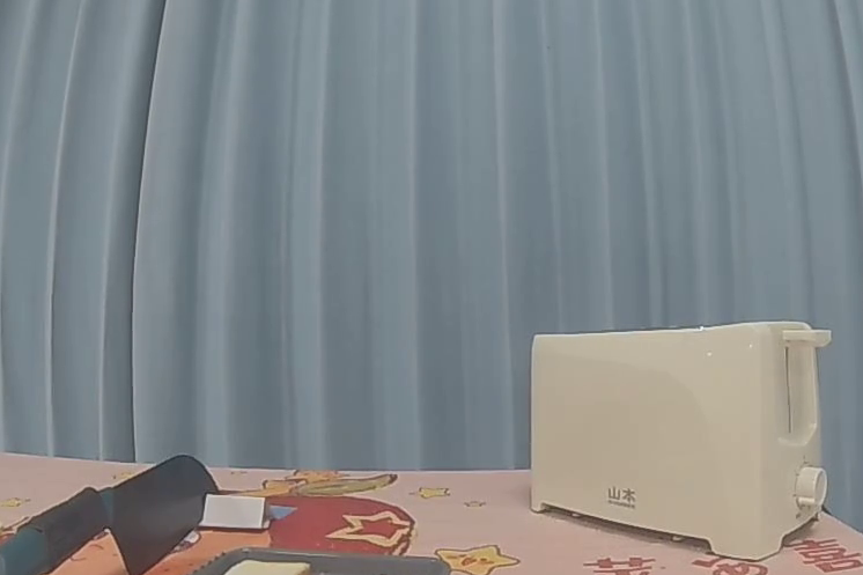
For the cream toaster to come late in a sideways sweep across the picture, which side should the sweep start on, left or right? Left.
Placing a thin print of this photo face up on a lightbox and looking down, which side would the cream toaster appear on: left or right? Right.
